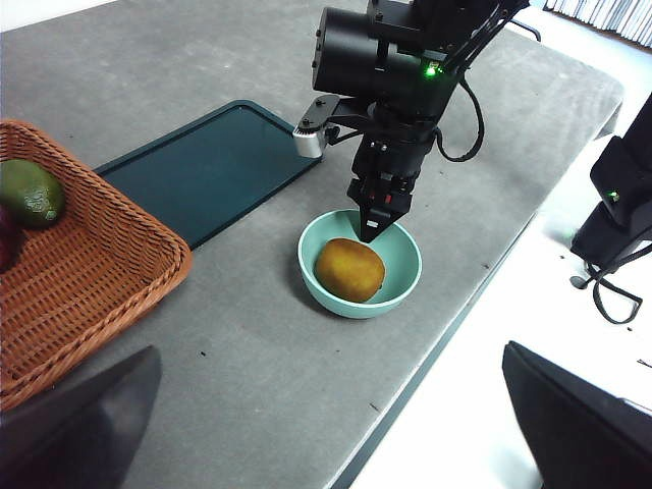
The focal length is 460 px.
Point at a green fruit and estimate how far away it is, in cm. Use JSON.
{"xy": [33, 194], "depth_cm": 43.1}
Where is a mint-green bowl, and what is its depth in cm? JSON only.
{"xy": [394, 245], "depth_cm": 47.8}
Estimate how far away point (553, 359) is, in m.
0.46
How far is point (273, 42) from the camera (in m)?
0.80
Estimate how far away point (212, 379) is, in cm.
40.0
